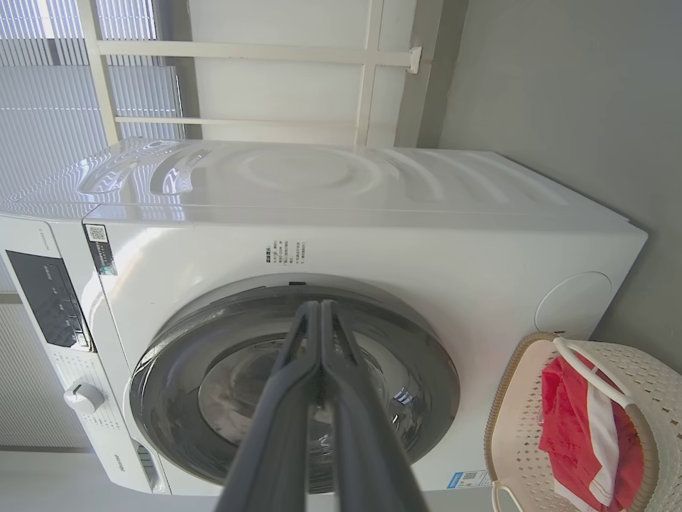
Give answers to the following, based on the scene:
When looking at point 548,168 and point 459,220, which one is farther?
point 548,168

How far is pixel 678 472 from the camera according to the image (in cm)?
30.0

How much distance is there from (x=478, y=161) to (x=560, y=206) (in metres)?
0.19

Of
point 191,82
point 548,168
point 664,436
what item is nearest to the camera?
point 664,436

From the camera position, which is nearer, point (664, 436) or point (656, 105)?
point (664, 436)

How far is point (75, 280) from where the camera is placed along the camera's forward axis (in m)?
0.38

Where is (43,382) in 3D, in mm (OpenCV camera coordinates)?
(-1218, 521, 1287)

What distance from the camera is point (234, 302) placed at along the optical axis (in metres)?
0.37

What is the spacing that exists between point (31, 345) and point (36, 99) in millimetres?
913

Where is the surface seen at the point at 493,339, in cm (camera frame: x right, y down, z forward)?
(20.3, 11.2, 48.2)

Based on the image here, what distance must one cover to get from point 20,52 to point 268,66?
655mm

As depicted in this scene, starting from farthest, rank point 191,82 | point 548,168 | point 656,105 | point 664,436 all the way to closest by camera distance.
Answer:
point 191,82 > point 548,168 > point 656,105 > point 664,436

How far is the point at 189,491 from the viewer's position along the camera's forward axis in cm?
58.1

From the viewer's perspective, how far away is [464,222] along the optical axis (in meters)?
0.40

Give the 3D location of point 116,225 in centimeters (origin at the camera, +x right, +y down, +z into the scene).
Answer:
(-23.9, -3.2, 34.7)

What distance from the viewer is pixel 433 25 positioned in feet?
2.89

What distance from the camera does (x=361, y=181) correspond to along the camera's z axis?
48.2 centimetres

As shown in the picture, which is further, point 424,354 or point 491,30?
point 491,30

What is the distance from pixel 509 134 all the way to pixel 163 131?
88.2 centimetres

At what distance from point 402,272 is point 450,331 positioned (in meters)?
0.12

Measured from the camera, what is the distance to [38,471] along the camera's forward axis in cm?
141.3

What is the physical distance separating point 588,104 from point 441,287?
376 mm

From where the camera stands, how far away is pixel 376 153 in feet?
1.98
